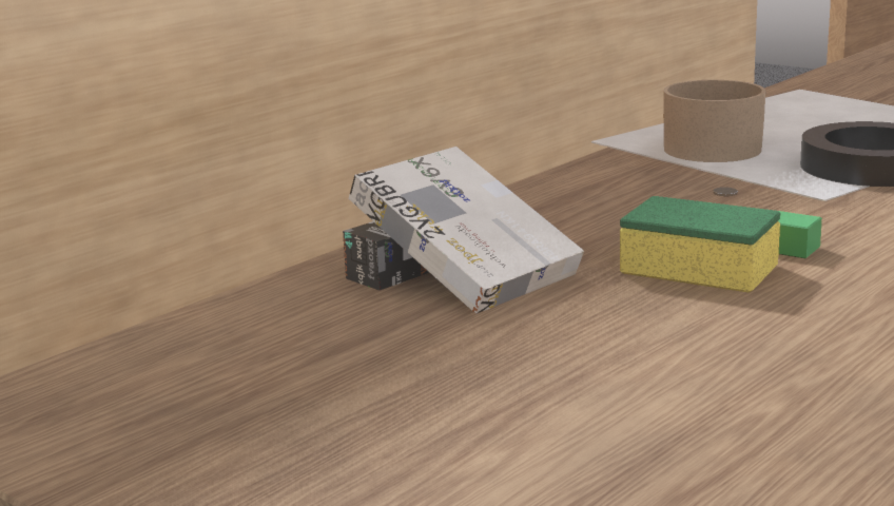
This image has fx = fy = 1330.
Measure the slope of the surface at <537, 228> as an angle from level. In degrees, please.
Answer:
24
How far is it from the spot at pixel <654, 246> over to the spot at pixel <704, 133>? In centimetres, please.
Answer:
28
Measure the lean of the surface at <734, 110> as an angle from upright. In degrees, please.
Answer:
0
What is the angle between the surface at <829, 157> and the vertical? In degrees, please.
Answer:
1
